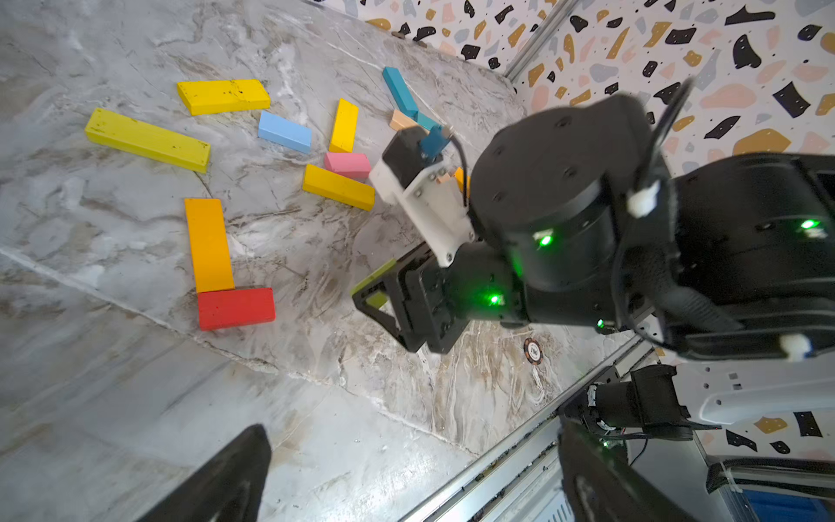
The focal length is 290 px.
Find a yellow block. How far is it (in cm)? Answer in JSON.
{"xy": [111, 129], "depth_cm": 26.9}
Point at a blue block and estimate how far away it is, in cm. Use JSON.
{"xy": [276, 129], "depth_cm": 35.3}
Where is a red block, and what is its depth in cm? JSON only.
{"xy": [230, 309], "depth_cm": 26.4}
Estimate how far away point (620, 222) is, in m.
0.112
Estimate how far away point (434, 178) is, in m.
0.206
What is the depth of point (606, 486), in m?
0.069
